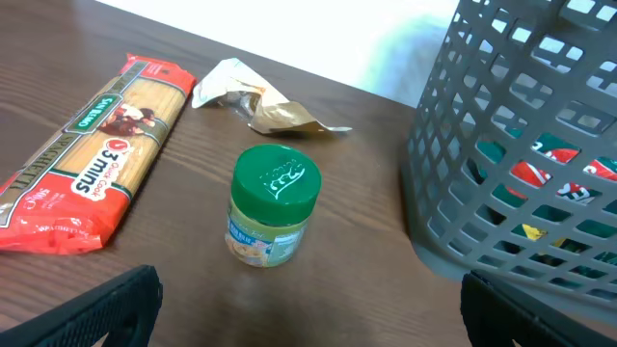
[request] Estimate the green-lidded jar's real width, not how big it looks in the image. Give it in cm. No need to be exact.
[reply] 6 cm.
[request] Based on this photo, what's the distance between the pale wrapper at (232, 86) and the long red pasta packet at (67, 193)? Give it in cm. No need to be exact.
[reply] 23 cm.
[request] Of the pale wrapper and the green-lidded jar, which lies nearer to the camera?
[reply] The green-lidded jar.
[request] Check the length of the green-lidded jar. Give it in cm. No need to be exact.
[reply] 10 cm.
